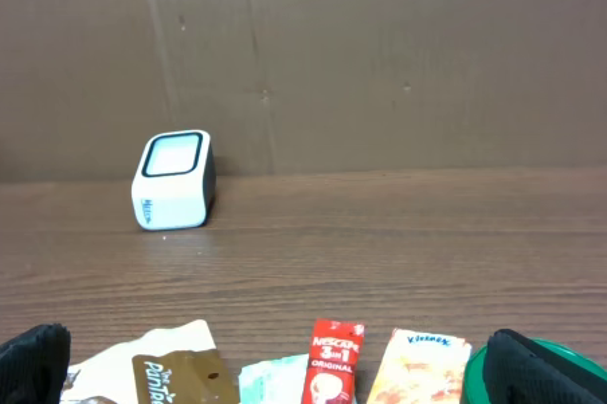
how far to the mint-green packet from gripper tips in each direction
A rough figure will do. Move the gripper 0.00 m left, 0.16 m down and 0.14 m forward.
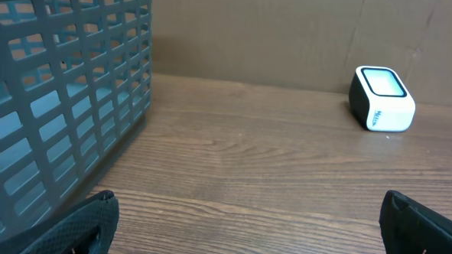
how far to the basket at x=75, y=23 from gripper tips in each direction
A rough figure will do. Move the gripper 0.14 m left, 0.05 m up and 0.15 m forward.
